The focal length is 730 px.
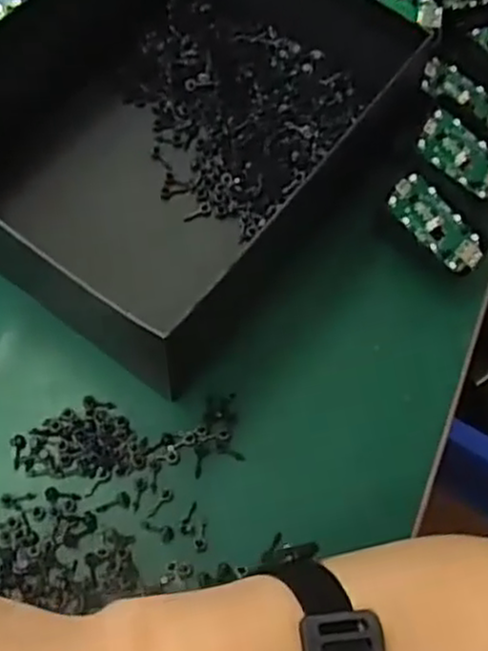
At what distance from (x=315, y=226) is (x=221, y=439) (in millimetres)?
138

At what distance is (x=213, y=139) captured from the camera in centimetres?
45.2

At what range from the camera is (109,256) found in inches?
16.75

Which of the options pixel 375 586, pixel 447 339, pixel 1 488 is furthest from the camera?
pixel 447 339

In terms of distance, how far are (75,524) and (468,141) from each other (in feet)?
1.039

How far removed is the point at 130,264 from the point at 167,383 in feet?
0.258

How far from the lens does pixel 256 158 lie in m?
0.441

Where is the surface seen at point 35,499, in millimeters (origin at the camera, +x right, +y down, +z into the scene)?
(-106, 89, 366)

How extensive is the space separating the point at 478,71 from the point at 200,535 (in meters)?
0.334

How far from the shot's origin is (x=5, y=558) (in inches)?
13.84

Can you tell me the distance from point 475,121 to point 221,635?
338 millimetres

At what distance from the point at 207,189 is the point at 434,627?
0.903 feet

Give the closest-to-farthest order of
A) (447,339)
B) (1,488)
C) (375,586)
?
(375,586)
(1,488)
(447,339)

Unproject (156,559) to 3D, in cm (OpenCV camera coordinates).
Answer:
(-4.3, 11.7, 35.7)

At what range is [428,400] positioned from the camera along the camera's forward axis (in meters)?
0.403

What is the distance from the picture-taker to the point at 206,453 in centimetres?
38.2

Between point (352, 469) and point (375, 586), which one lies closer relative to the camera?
point (375, 586)

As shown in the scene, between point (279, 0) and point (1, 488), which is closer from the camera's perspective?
point (1, 488)

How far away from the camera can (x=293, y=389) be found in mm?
399

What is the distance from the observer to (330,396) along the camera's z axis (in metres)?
0.399

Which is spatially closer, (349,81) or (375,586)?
(375,586)

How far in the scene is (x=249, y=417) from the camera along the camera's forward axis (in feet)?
1.286

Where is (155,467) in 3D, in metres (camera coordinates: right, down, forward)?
(-0.046, 0.074, 0.377)
